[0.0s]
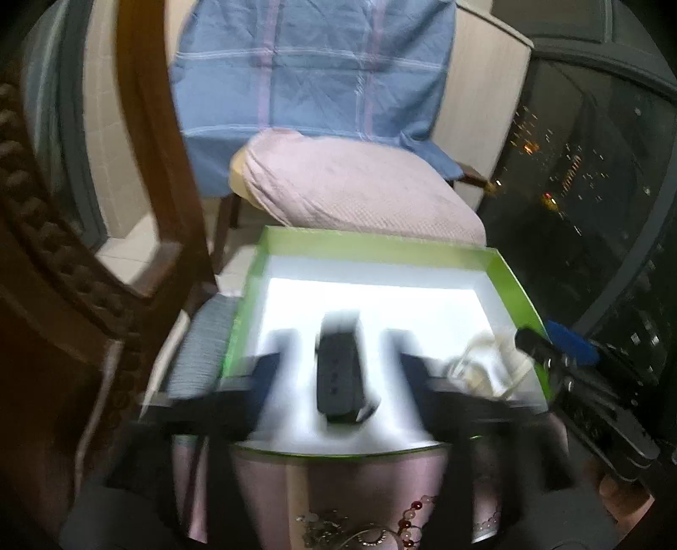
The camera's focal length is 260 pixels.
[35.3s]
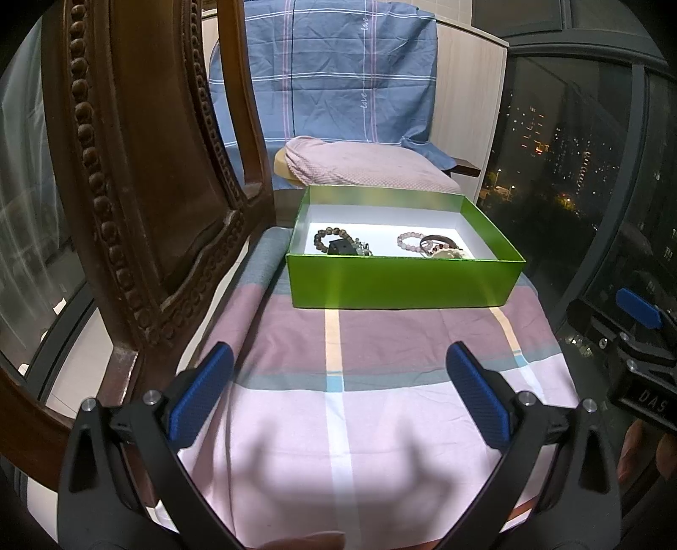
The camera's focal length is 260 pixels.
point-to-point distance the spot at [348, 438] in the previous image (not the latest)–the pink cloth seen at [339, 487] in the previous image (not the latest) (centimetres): 4.3
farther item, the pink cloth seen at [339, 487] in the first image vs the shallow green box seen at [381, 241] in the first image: shallow green box
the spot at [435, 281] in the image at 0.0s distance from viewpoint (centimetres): 29.9
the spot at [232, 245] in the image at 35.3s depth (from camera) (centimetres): 24.5
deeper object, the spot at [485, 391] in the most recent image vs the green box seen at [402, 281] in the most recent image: green box seen at [402, 281] in the most recent image
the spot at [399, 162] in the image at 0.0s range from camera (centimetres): 46.0
